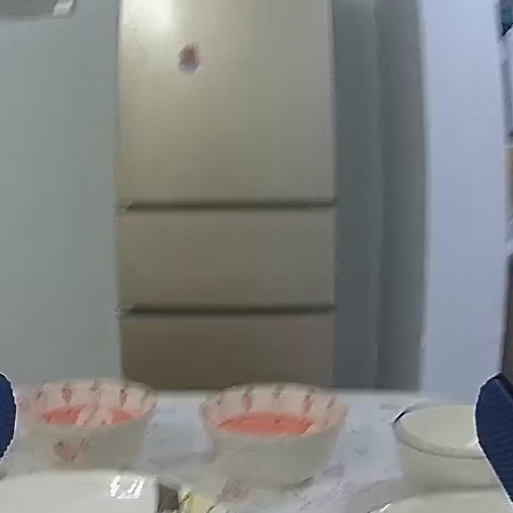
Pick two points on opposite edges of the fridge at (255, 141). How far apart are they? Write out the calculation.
Actual size ≈ 51.0 cm
Opposite edges: (119, 143), (334, 140)
Apparent size = √((334 - 119)² + (143 - 140)²) = 215 px
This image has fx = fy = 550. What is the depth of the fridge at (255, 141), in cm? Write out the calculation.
Distance from the camera = focal length · actual size / apparent size = 550 · 51.0 / 215 = 130.5 cm
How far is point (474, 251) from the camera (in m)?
1.35
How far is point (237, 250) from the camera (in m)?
1.27
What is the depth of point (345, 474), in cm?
41.8
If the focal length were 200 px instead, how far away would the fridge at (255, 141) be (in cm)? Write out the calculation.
Distance from the camera = focal length · actual size / apparent size = 200 · 51.0 / 215 = 47.4 cm
